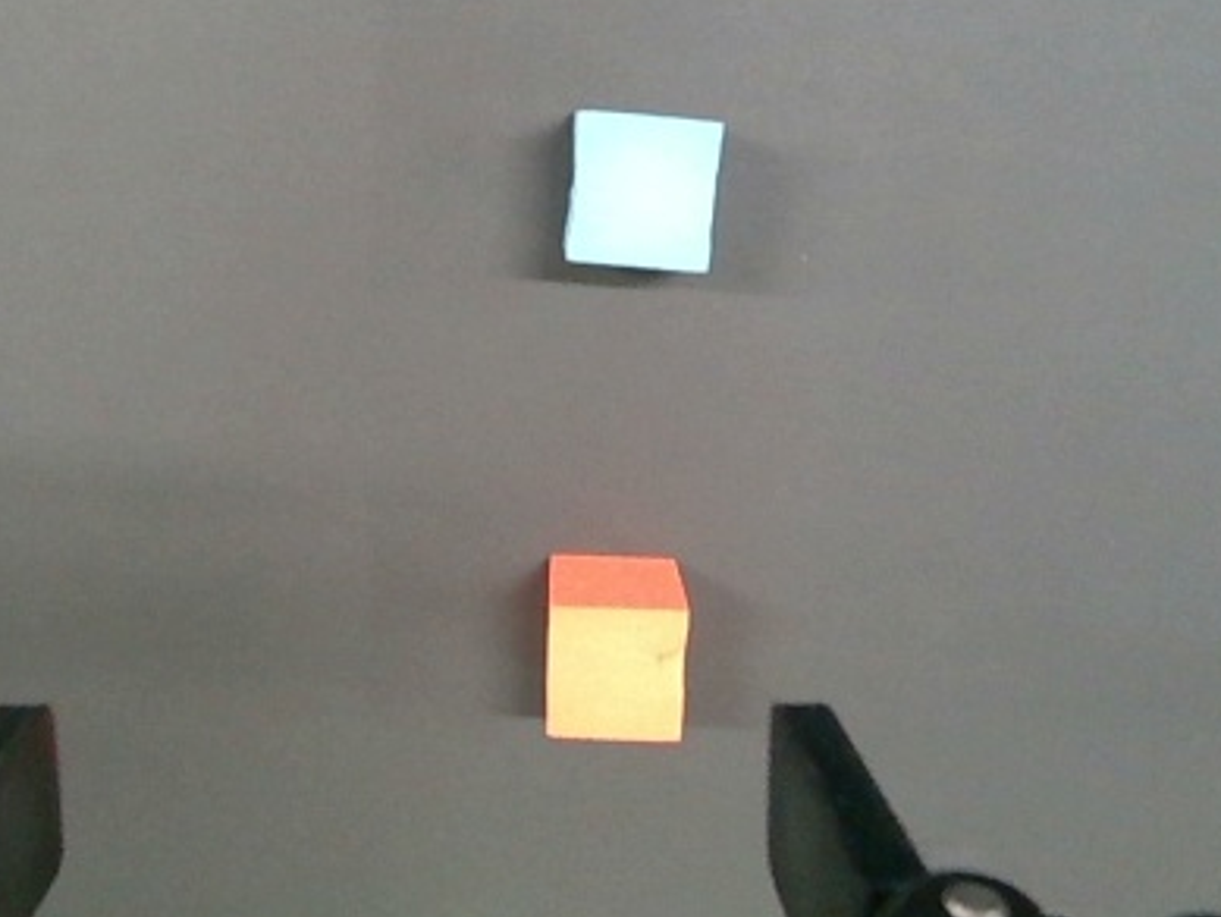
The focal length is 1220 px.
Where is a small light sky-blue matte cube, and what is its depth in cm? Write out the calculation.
Pixel: (645, 171)
Endpoints: (635, 269), (650, 119)
Apparent size = √((650 − 635)² + (269 − 119)²) = 151 px
Actual size ≈ 6.1 cm
Distance from the camera = focal length × actual size ÷ apparent size = 1220 × 6.1 ÷ 151 = 49.3 cm
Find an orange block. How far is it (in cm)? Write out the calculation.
Pixel: (619, 613)
Endpoints: (618, 557), (618, 739)
Apparent size = 739 − 557 = 182 px
Actual size ≈ 8.2 cm
Distance from the camera = focal length × actual size ÷ apparent size = 1220 × 8.2 ÷ 182 = 55.0 cm
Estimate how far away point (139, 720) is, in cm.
61.7
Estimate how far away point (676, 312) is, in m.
0.566
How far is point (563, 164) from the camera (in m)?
0.557
